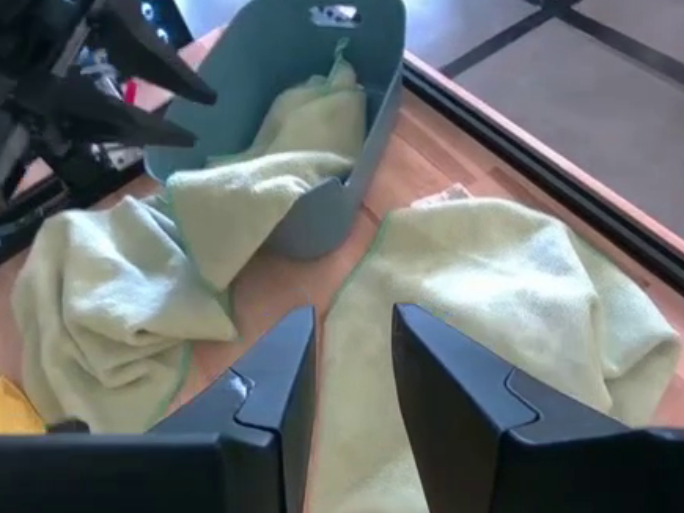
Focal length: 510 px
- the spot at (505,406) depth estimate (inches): 2.6
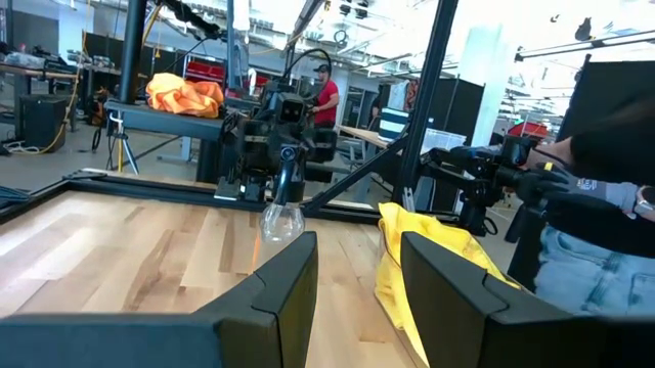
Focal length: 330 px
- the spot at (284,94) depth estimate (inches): 23.7
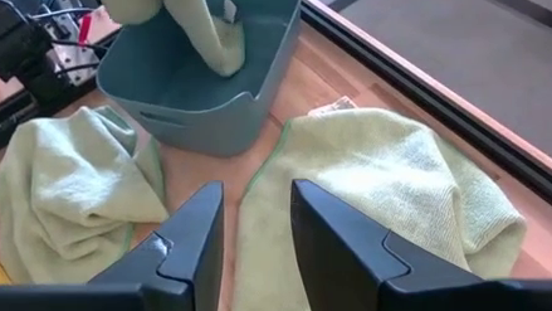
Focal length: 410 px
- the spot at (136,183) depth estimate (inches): 17.8
